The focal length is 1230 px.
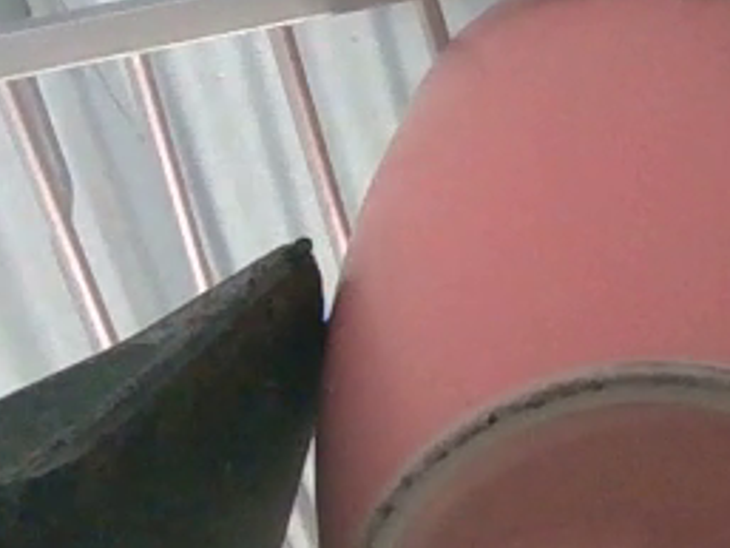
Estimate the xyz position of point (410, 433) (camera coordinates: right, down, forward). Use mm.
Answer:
(4, 13, 107)

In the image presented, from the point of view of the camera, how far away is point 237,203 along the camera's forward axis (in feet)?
0.872

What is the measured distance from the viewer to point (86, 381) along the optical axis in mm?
110

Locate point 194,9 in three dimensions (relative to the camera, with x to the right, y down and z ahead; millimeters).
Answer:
(-23, -37, 178)

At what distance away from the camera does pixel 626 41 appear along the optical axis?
13.3 centimetres

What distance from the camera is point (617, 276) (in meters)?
0.106

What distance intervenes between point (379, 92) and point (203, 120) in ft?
0.119

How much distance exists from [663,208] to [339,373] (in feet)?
0.118

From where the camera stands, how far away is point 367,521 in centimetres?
11.0

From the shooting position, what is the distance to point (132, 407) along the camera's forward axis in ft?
0.338

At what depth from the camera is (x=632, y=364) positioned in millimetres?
99

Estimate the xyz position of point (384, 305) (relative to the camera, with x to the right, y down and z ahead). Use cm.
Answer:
(0.2, 0.3, 12.2)

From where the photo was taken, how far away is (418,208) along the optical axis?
0.421 ft

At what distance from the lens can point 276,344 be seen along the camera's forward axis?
134 mm

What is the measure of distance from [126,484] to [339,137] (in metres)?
0.161

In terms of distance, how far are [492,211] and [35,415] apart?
43mm

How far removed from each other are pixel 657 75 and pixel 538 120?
14mm
